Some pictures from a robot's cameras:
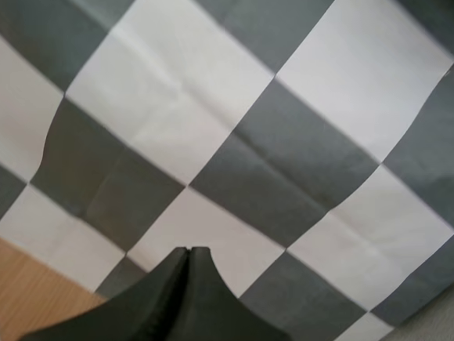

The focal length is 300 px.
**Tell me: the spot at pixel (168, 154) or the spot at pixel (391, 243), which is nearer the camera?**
spot at pixel (168, 154)

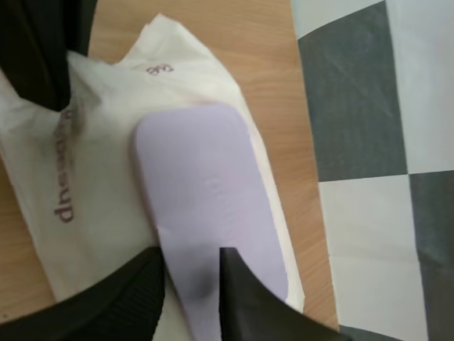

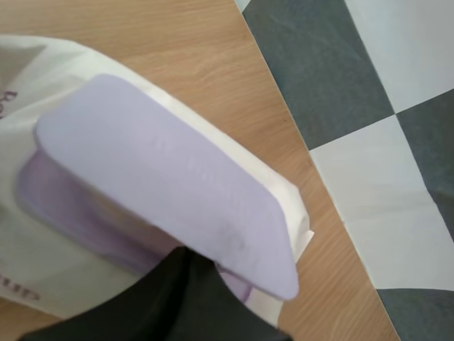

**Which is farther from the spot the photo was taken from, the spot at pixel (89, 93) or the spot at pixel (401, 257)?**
spot at pixel (401, 257)

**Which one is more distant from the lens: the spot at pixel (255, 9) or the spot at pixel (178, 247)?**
spot at pixel (255, 9)

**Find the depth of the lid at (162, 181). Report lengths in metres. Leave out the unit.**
0.11

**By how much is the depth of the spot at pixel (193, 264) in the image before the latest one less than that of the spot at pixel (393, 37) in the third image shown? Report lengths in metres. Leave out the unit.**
0.10

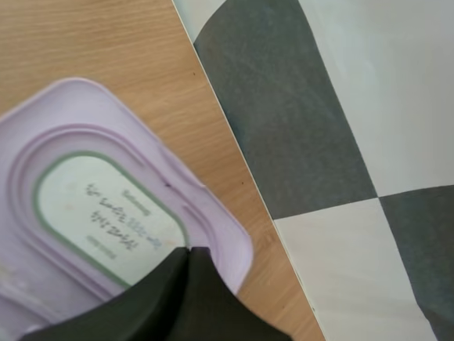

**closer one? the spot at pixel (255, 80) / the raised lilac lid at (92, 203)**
raised lilac lid at (92, 203)

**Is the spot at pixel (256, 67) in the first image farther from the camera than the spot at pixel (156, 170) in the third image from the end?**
Yes.

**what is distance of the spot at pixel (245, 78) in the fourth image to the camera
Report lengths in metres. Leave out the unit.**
0.22

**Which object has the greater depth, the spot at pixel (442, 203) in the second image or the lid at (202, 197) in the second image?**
spot at pixel (442, 203) in the second image

